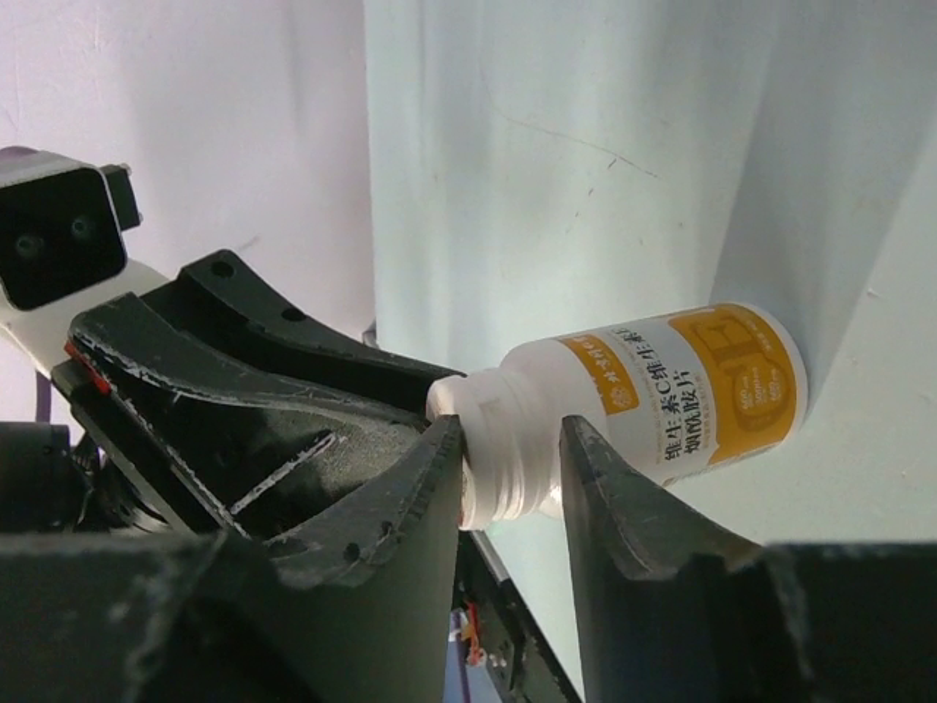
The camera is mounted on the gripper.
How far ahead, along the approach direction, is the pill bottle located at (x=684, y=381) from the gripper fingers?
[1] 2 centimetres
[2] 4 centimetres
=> 1
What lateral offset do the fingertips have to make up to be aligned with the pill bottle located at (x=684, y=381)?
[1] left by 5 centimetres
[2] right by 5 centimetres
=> 2
